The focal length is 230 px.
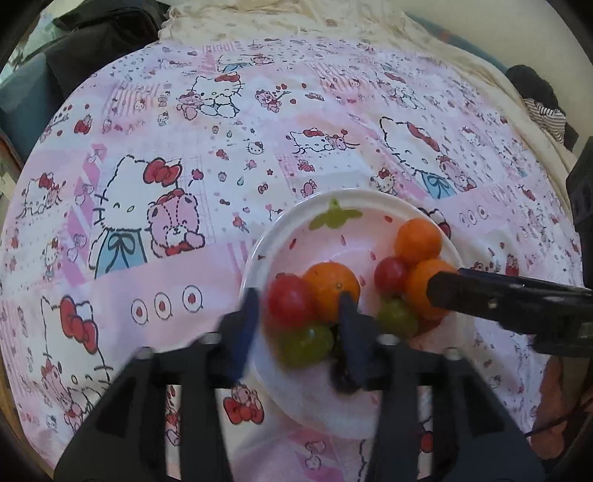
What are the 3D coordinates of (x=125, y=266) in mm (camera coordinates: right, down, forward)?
(-126, 21, 131)

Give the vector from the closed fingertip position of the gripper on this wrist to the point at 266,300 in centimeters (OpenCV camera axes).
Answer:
(-1.9, 0.2, 0.1)

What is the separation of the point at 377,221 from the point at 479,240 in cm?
13.2

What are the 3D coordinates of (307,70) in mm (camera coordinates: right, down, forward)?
(15, -285, 312)

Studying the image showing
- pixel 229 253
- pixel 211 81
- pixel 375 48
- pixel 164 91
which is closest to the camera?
pixel 229 253

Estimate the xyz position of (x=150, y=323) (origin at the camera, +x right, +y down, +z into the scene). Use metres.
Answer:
(-0.101, 0.059, 0.125)

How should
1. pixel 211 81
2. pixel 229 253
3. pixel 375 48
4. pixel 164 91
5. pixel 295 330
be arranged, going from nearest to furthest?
pixel 295 330 → pixel 229 253 → pixel 164 91 → pixel 211 81 → pixel 375 48

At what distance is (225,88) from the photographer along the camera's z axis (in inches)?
10.40

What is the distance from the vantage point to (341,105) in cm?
27.5

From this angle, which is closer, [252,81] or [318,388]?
[318,388]

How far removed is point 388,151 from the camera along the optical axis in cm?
23.6

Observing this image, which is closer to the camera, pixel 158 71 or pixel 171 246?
pixel 171 246

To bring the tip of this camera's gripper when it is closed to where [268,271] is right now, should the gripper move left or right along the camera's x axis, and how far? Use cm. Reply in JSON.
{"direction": "left", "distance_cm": 2.0}

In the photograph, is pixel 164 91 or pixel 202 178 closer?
pixel 202 178

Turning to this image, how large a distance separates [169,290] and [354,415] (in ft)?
0.501

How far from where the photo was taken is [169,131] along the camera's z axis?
0.206 m

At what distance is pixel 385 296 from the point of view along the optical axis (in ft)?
0.541

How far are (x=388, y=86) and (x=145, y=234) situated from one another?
1.415 feet

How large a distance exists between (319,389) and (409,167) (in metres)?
0.239

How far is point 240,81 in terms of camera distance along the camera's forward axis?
27.5 centimetres

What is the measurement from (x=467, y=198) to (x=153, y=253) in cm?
32.5

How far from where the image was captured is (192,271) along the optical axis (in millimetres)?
143

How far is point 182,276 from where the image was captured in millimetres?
140

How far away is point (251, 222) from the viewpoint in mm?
170

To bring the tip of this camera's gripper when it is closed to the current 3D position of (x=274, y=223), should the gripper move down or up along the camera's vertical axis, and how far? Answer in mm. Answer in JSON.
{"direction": "up", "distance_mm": 46}

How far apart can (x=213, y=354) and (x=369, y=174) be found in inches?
8.11

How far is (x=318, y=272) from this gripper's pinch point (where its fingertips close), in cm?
2.4
